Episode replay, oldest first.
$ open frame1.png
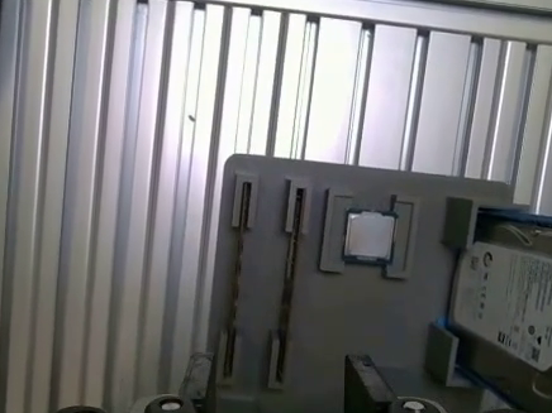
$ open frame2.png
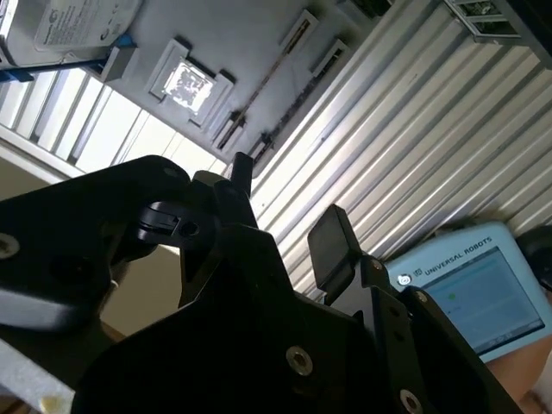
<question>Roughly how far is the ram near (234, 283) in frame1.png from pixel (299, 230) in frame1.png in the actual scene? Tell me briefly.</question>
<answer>About 6.0 centimetres.</answer>
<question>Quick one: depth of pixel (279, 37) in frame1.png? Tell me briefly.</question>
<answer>I'd estimate 35.6 centimetres.</answer>
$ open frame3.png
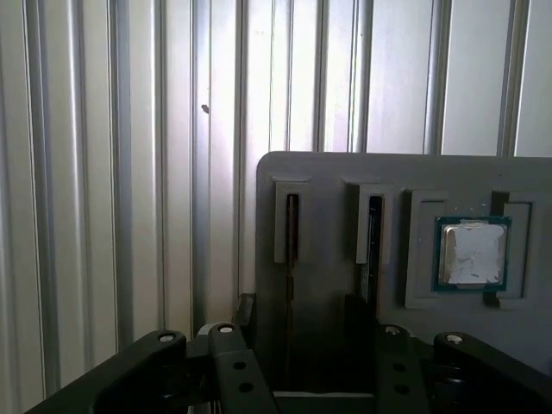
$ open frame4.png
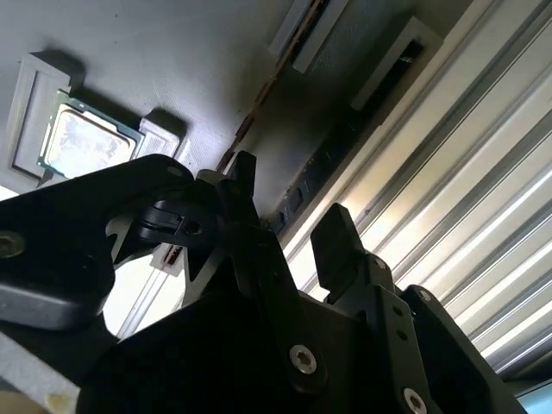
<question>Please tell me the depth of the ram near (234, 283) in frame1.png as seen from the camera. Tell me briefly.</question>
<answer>35.2 centimetres, roughly.</answer>
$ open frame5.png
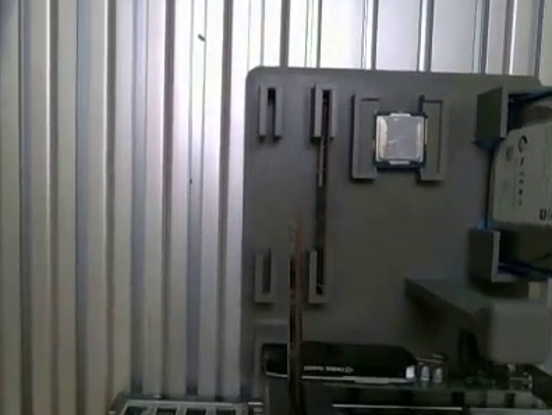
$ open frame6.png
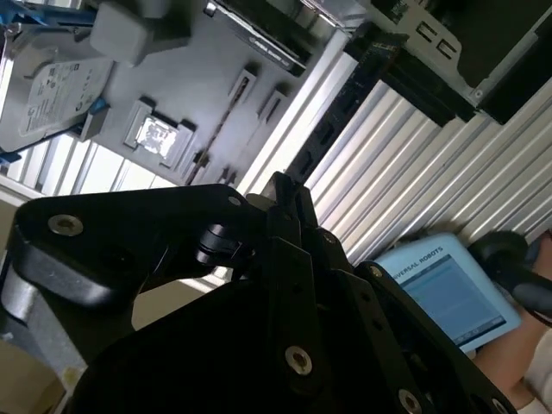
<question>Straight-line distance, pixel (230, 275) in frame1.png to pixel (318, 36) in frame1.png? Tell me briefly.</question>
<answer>Around 17.9 centimetres, point to point.</answer>
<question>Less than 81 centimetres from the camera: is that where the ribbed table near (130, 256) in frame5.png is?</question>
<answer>Yes</answer>
